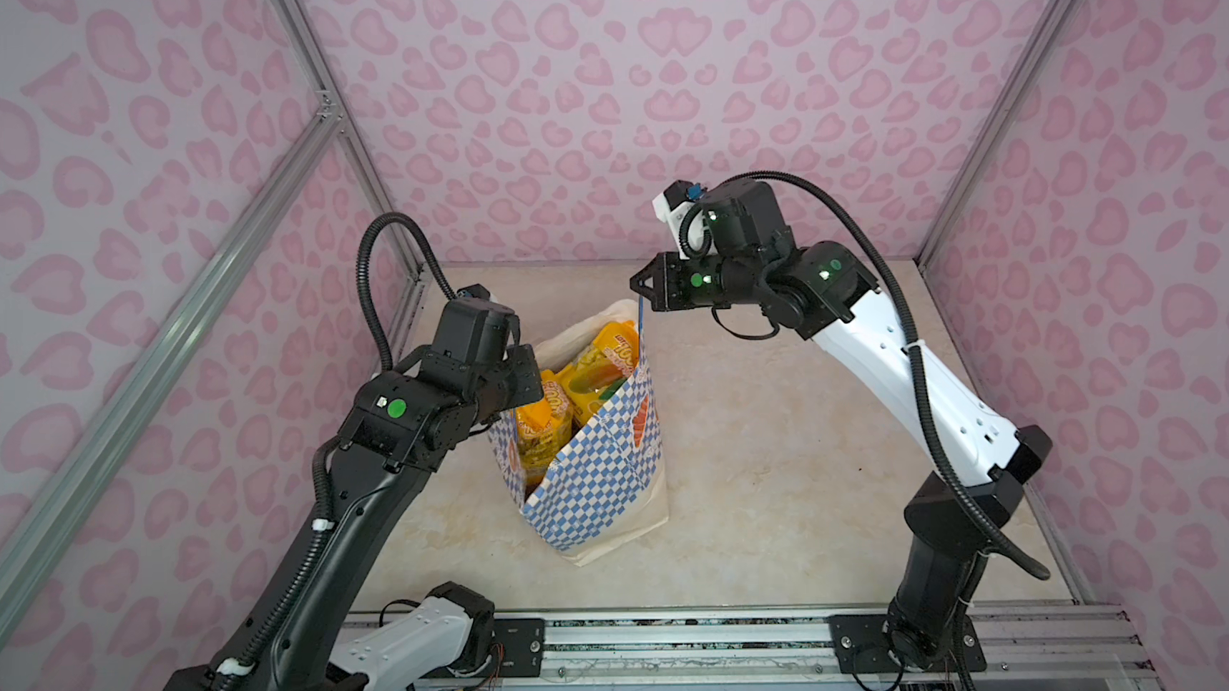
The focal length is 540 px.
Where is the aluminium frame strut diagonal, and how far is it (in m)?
(254, 209), 0.750 m
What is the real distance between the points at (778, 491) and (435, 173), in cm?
88.3
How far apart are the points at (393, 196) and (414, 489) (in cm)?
84.0
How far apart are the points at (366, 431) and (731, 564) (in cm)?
61.2
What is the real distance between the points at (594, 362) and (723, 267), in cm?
32.3
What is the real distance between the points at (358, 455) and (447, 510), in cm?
51.2
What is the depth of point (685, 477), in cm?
91.6
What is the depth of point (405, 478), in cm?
41.9
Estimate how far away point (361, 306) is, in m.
0.465
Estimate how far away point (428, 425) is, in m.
0.428
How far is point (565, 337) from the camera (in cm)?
79.2
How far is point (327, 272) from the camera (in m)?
0.952
